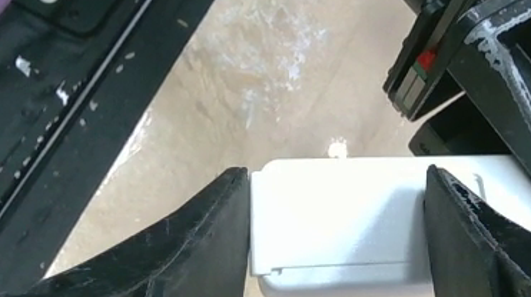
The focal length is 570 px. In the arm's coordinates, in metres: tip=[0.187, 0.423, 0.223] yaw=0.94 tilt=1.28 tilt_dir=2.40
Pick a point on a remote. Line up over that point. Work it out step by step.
Remote: at (349, 226)
Going straight down, the gripper lands at: (341, 180)
Error right in the picture ≈ 0.002 m
Error up in the picture ≈ -0.012 m
Picture right, in the arm's axes = (cos(yaw), sin(yaw)) = (cos(0.94), sin(0.94)) = (0.590, 0.808)
Picture up, in the arm's axes = (-sin(yaw), cos(yaw)) = (-0.808, 0.590)
Move = error right * picture right + error up * picture up = 0.002 * (0.590, 0.808) + (-0.012) * (-0.808, 0.590) = (0.011, -0.005) m
New position = tip + move = (0.187, 0.423) + (0.011, -0.005) = (0.198, 0.418) m
Length of the move = sqrt(0.011^2 + (-0.005)^2) = 0.012 m
Lined up before the move (within 0.02 m)? 0.012 < 0.02, so yes
